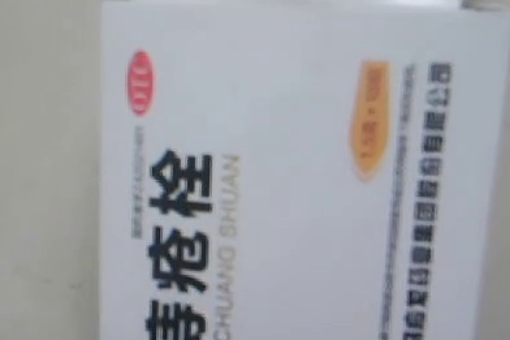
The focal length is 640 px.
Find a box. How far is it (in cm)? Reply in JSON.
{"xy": [299, 141], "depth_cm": 9.1}
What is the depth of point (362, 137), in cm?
9.0
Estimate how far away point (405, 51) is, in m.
0.088
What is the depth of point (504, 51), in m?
0.086
